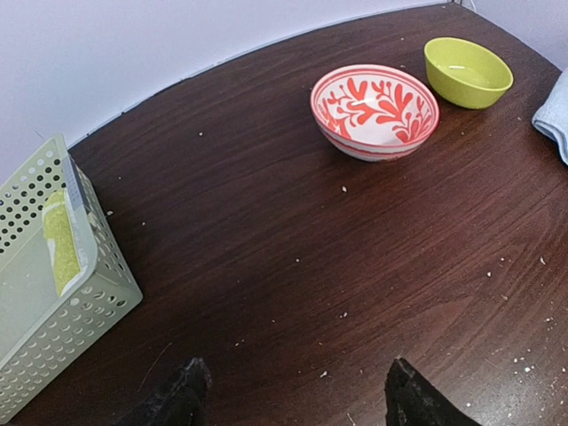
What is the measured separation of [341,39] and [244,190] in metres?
0.303

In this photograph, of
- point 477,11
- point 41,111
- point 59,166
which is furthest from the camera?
point 477,11

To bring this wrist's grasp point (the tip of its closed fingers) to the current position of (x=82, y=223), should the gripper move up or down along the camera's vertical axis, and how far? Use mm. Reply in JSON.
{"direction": "up", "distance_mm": 52}

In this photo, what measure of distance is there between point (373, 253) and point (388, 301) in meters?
0.042

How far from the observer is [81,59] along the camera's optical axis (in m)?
0.307

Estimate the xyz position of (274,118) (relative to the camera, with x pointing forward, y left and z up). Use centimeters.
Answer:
(32.3, 1.9, 11.7)

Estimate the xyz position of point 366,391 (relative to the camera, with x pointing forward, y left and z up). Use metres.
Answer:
(0.187, -0.054, -0.123)

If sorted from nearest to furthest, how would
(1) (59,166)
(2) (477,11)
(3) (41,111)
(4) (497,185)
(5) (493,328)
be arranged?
(5) (493,328), (4) (497,185), (1) (59,166), (3) (41,111), (2) (477,11)

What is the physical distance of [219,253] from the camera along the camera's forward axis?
0.829ft

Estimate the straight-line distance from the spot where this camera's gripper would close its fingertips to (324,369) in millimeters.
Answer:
121

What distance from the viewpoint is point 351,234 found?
0.810 ft

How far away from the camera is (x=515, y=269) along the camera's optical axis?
8.34 inches

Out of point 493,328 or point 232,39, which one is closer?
point 493,328

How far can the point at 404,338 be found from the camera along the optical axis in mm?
202

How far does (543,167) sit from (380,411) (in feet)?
1.019

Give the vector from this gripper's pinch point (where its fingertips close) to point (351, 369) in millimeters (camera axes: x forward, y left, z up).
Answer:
(104, -43, -55)

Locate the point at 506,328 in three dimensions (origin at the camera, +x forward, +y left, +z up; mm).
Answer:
(191, -176, -88)

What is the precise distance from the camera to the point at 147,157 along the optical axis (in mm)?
322

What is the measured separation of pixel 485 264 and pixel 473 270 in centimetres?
1.4

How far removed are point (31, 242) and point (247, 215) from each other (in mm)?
299

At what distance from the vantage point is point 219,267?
0.810 ft

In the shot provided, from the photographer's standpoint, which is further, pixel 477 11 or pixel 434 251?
pixel 477 11

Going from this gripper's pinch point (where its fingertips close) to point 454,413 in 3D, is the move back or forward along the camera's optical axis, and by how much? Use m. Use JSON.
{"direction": "back", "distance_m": 0.036}

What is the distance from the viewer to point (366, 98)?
0.285 meters

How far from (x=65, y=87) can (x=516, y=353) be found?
61.6cm

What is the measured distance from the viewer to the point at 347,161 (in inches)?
11.15

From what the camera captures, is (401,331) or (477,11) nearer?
(401,331)
